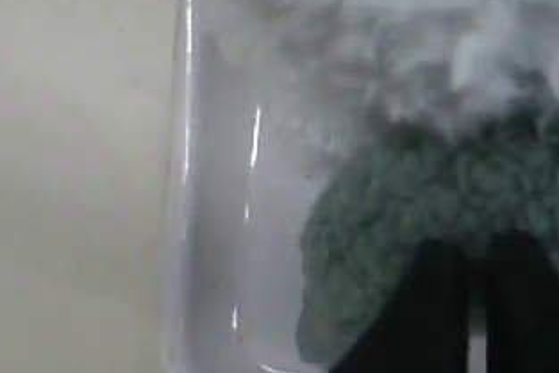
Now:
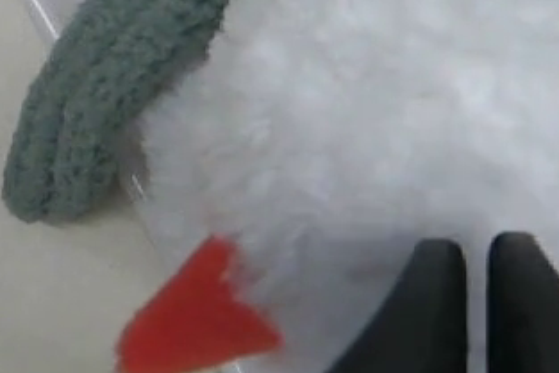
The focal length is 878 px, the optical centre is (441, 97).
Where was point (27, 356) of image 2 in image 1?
[8, 136]
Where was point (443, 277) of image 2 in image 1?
on the gripper
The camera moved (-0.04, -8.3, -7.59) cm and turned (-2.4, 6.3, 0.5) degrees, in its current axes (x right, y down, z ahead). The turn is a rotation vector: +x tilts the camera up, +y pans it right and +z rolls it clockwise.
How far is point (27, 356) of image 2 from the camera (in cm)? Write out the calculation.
In image 1: (8, 136)
Lens distortion: small
With the camera's turn undone = (8, 136) rotated by (2.4, -6.3, -0.5) degrees = (-119, 105)
Parallax in y = 105 - 356 = -251 px
Pixels from centre = 105 - 97 = 8 px
Depth = (focal length × move down - pixels from centre × move ahead) / parallax = (878 × (-8.3) - 8 × (-7.59)) / (-251) = (-7287.4 - (-60.72)) / (-251) = -7226.68 / (-251) = 28.8 cm
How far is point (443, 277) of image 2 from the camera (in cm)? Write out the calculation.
In image 1: it moves with the camera, so can't triangulate
Depth by eye ≈ 10.2 cm
